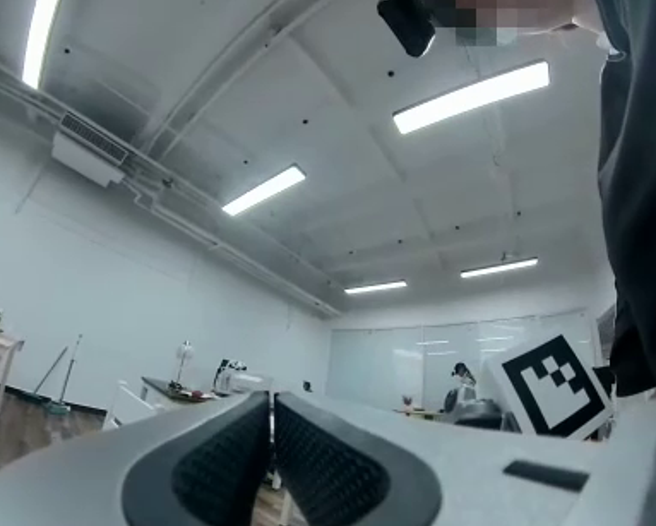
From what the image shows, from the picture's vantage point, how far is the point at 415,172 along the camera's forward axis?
346.6 centimetres

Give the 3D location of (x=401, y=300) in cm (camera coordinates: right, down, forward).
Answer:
(168.2, 84.2, 589.5)

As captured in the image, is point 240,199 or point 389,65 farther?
point 240,199

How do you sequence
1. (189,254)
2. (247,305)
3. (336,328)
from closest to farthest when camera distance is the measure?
(189,254) → (247,305) → (336,328)

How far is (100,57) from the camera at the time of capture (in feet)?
5.113

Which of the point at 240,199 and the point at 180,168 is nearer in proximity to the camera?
the point at 240,199

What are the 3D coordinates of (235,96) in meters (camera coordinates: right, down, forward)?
(-0.936, -1.842, 2.427)

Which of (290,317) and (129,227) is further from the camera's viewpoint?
(290,317)

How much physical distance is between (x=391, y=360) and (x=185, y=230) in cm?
475.7

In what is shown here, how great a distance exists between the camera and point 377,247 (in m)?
5.365

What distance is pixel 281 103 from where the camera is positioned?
2.553 m

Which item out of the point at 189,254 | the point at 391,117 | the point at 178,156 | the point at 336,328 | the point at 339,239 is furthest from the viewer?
the point at 336,328

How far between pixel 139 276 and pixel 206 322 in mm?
1305

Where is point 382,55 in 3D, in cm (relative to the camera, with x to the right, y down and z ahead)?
(58.7, -191.0, 208.0)

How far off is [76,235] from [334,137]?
11.420 ft

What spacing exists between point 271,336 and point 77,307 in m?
3.487

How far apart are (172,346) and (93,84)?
3600 mm

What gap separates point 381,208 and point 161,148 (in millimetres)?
3419

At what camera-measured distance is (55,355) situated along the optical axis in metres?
1.840

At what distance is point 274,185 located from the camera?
257.5cm

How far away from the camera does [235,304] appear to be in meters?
4.356

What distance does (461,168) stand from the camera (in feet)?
10.902

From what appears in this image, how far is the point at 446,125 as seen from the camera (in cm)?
274.9
